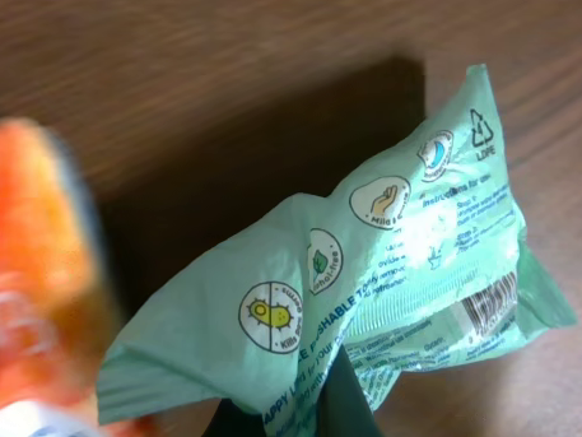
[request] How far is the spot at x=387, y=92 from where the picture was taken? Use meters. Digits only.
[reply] 0.123
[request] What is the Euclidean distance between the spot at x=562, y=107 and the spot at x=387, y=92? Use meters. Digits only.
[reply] 0.078
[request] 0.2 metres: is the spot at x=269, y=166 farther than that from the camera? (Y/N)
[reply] N
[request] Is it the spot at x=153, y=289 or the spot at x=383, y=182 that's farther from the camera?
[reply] spot at x=153, y=289
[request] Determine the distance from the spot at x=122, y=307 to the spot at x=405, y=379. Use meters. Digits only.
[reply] 0.096
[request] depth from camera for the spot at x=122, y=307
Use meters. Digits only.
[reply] 0.101
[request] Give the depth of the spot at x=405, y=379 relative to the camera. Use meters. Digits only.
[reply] 0.141
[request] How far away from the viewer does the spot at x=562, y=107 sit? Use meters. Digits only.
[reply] 0.154
